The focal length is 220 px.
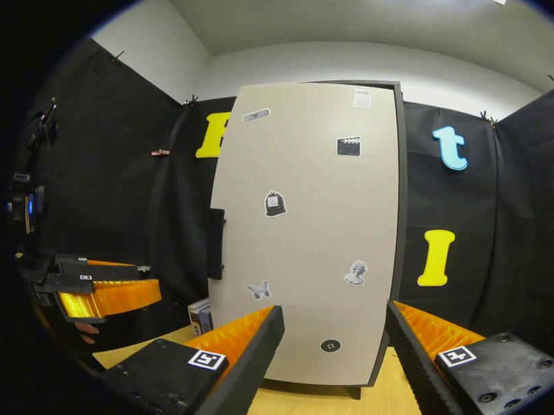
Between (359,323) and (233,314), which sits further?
(233,314)

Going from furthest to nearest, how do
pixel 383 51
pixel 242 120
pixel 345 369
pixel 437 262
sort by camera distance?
1. pixel 383 51
2. pixel 437 262
3. pixel 242 120
4. pixel 345 369

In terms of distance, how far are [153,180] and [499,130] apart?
1.870 m

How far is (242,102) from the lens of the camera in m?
0.455

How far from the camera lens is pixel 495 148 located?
62.1 cm

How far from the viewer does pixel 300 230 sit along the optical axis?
362 mm

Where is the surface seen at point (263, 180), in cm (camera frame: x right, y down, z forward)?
(-2.7, -5.6, 40.0)

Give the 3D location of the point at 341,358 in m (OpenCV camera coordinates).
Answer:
(0.098, 0.323, 0.303)

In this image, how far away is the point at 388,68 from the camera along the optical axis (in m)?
0.924

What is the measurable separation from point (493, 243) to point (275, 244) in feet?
3.238

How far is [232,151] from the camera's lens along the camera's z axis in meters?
0.435

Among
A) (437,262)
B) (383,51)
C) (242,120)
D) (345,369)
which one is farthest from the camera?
(383,51)

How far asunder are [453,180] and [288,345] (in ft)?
3.081

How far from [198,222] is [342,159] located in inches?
32.08

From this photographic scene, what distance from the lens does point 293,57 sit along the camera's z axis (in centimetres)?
111.1

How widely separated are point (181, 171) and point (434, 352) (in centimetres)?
119.7

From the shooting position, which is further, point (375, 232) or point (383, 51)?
point (383, 51)

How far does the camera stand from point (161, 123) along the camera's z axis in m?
1.085

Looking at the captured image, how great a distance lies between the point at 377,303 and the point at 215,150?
1.006 metres

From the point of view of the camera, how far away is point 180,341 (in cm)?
63.5

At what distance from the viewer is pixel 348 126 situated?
13.93 inches

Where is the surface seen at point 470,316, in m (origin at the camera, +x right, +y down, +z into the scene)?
(0.871, 0.614, 0.596)

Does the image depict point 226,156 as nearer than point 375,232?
No
